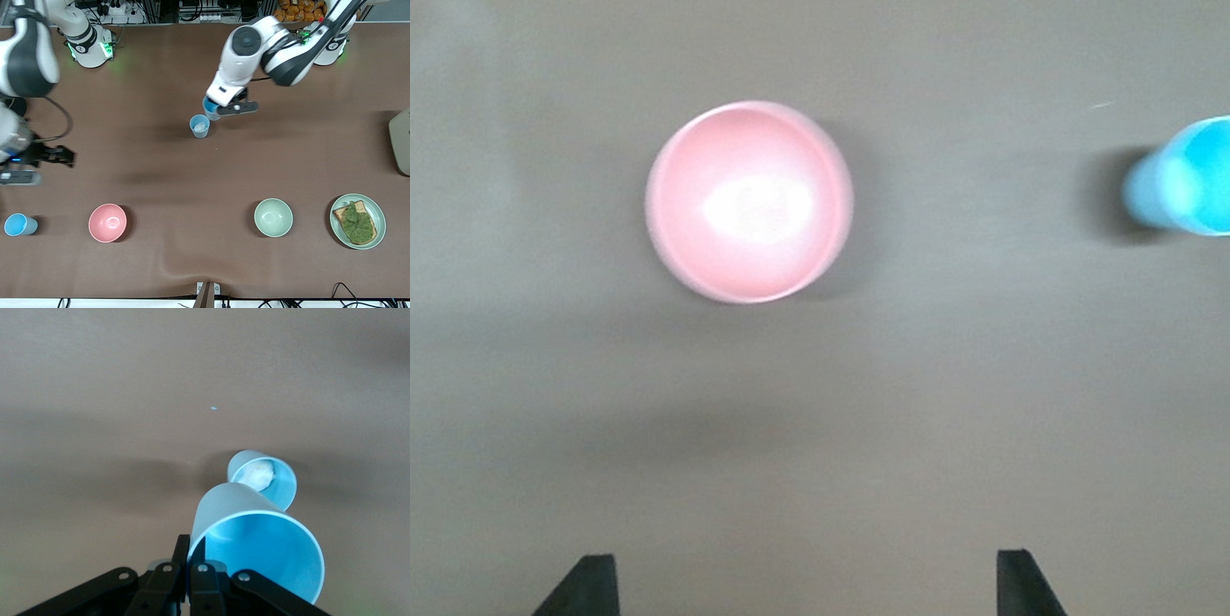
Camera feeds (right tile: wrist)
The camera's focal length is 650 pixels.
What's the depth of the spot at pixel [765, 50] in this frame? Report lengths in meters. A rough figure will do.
0.49 m
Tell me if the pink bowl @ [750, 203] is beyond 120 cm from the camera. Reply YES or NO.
NO
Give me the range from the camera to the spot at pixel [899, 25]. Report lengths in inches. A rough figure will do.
19 in
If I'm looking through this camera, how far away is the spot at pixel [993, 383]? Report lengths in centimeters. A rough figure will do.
50 cm
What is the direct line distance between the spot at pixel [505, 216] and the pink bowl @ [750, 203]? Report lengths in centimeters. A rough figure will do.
19 cm
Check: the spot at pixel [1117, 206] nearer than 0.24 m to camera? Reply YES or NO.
NO
